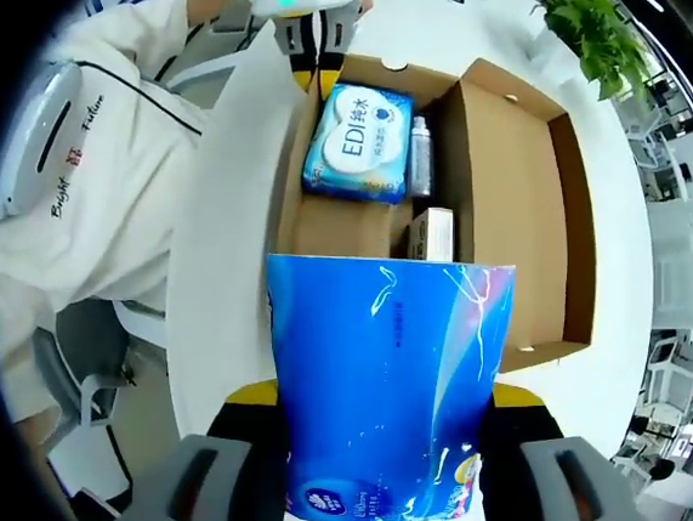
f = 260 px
Which one's further back, the spot at (374,227) or the spot at (368,168)? The spot at (374,227).
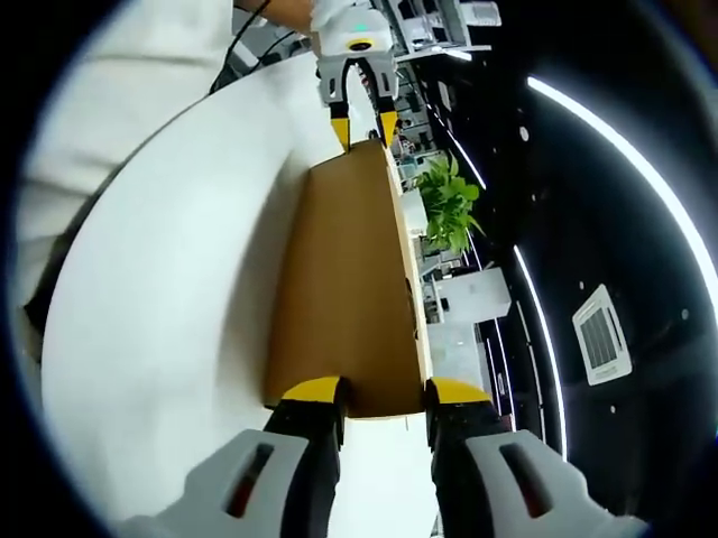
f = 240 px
Which one's further back, the spot at (550,266) or the spot at (259,149)? The spot at (550,266).
